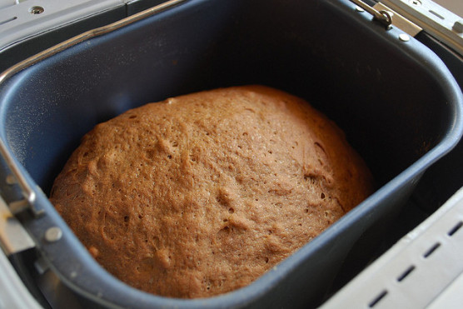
Query: Find the distance between the loaf of bread at (207, 188) and the camera.
Result: Somewhere near 31.8 cm.
